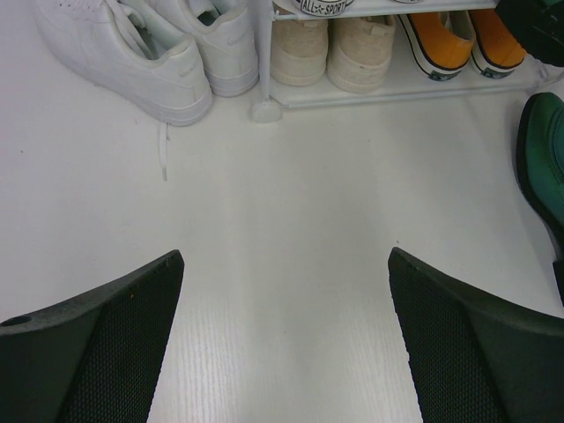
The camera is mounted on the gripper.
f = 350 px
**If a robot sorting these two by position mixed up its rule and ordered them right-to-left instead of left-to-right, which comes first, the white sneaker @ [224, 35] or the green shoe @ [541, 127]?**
the green shoe

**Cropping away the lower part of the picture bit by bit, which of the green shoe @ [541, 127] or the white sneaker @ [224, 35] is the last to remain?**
the white sneaker

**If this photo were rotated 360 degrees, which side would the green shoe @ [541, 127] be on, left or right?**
right

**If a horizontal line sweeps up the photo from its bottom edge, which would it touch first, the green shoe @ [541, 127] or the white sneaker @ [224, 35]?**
the green shoe

